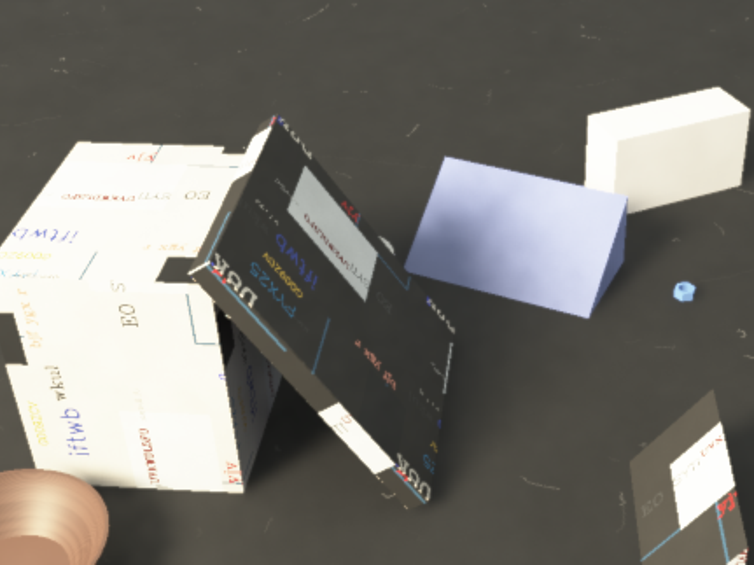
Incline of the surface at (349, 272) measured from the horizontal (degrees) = 57
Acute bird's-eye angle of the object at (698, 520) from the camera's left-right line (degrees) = 85
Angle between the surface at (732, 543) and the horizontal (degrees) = 53
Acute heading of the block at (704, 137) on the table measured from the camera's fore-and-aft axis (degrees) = 73
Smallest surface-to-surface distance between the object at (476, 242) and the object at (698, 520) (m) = 0.105
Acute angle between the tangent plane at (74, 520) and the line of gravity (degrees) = 44
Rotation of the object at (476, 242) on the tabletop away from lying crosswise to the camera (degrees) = 28
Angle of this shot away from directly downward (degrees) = 55
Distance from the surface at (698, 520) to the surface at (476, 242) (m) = 0.229
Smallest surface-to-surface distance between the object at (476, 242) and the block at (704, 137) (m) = 0.040
